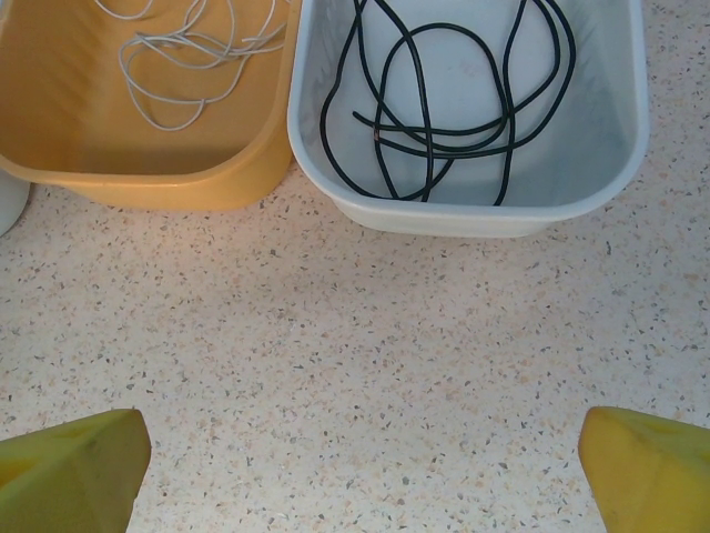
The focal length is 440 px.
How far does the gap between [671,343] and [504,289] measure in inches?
3.56

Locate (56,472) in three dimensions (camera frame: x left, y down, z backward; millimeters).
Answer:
(48, 32, -68)

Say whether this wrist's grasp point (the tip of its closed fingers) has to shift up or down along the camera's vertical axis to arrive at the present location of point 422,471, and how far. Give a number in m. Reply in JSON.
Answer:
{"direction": "down", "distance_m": 0.068}

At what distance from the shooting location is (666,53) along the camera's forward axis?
0.885 ft

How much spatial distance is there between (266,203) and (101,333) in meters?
0.123

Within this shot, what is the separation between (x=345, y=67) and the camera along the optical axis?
0.279 m

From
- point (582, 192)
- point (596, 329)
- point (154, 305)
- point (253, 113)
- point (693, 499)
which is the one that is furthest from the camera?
point (253, 113)

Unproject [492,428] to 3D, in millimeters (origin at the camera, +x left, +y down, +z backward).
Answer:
(-70, 81, -224)

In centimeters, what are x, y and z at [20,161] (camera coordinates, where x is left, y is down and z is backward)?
(17.2, -5.6, -22.0)

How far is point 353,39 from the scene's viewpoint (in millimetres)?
284

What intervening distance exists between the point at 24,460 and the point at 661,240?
0.287m

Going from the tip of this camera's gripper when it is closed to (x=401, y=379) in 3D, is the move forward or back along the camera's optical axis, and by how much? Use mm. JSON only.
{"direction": "forward", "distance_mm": 141}

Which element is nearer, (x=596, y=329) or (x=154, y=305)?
(x=596, y=329)

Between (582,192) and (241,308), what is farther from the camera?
(241,308)

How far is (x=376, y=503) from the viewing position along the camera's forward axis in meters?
0.219

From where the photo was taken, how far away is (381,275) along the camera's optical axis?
24.9 centimetres

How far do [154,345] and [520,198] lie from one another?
227mm

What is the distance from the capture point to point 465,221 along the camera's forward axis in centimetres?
19.2

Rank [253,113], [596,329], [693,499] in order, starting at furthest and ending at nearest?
[253,113] > [596,329] > [693,499]

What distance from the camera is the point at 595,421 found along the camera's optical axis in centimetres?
8.8

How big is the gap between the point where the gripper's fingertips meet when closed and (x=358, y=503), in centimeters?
15.2

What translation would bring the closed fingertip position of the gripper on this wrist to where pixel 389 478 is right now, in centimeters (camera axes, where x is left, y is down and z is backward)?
(-1.6, 7.1, -12.9)

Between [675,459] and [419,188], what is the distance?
0.665 feet

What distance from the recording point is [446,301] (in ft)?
0.795

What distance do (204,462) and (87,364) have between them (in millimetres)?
90

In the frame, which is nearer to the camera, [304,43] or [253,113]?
[304,43]

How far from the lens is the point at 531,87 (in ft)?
0.870
